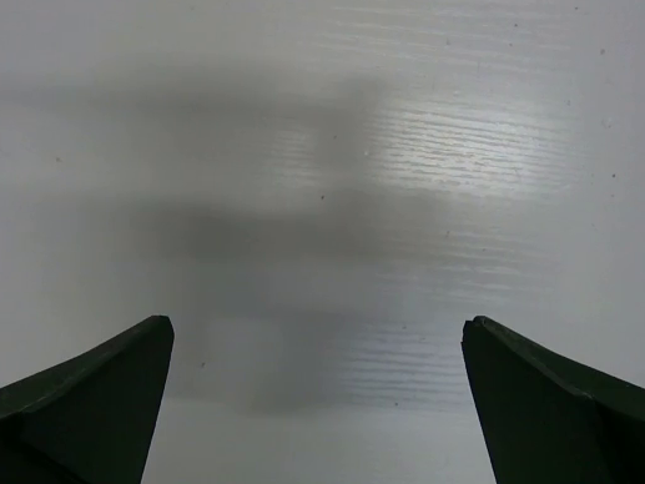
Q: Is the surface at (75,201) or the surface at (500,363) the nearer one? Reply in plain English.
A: Between the surface at (500,363) and the surface at (75,201), the nearer to the camera turns out to be the surface at (500,363).
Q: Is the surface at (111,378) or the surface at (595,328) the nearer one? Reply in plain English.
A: Between the surface at (595,328) and the surface at (111,378), the nearer to the camera turns out to be the surface at (111,378).
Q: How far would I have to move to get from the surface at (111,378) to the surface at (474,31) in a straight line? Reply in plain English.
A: The direct distance between the surface at (111,378) and the surface at (474,31) works out to 16.8 cm.
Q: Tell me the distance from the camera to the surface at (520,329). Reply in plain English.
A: The depth of the surface at (520,329) is 20.6 cm.
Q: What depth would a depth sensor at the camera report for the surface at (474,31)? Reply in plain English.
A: The surface at (474,31) appears at a camera distance of 18.4 cm.
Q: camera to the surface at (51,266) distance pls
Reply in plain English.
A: From the lens, the surface at (51,266) is about 20.7 cm away.
